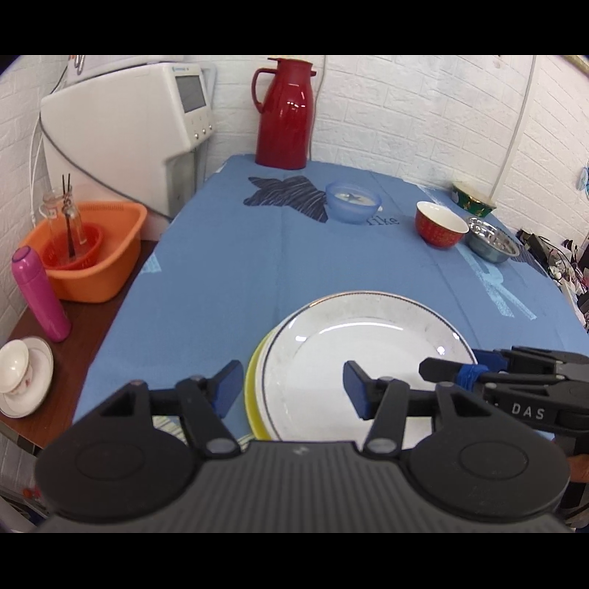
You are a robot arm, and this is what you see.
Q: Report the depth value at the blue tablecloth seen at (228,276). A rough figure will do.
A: Approximately 0.31m.
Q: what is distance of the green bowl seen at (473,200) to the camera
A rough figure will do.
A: Around 0.65m.
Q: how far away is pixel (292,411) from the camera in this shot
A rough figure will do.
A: It's about 0.19m away.
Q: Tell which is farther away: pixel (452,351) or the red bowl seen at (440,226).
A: Probably the red bowl seen at (440,226).
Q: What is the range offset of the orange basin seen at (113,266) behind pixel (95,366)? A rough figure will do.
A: The orange basin seen at (113,266) is farther by 0.23m.
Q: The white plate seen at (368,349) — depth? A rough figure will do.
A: 0.23m.
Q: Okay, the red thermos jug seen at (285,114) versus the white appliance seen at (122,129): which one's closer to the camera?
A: That's the white appliance.
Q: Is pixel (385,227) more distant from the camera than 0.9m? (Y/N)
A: N.
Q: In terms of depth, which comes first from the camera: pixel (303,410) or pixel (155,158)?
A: Pretty sure it's pixel (303,410).
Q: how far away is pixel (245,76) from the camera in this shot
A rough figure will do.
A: Roughly 0.54m from the viewpoint.
